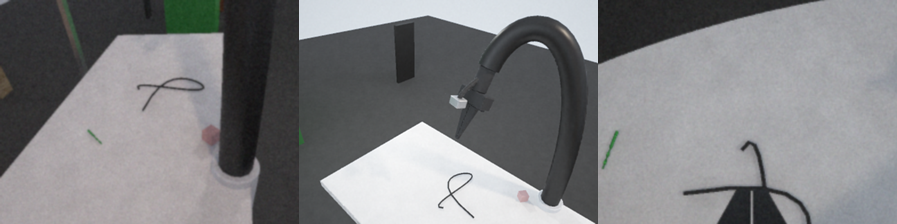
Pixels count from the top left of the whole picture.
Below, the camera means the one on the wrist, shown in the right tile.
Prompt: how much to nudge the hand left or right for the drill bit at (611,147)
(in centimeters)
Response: 23.1 centimeters to the left

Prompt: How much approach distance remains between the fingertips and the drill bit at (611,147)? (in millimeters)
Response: 275 millimeters

